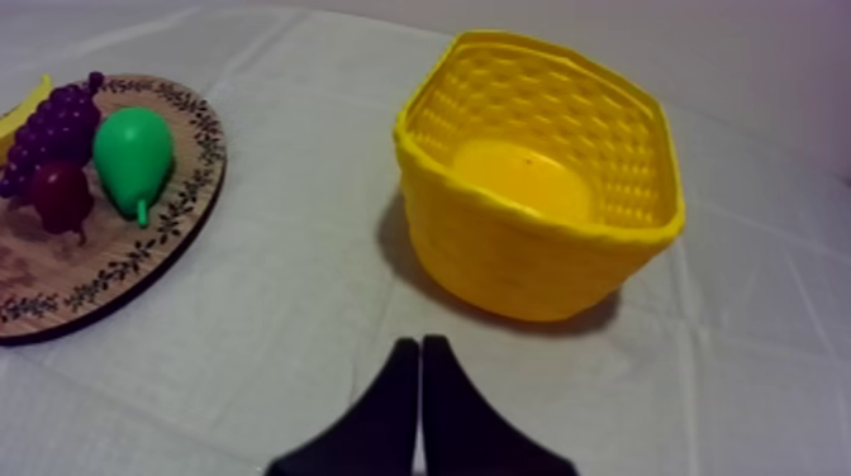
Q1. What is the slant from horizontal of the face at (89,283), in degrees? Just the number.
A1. 8

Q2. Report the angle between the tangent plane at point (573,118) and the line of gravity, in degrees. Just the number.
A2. 7

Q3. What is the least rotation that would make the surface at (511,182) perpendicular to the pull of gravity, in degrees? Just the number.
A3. 1

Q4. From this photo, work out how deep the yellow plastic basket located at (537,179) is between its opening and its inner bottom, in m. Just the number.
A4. 0.11

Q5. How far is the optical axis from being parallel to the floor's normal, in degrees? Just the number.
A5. 43

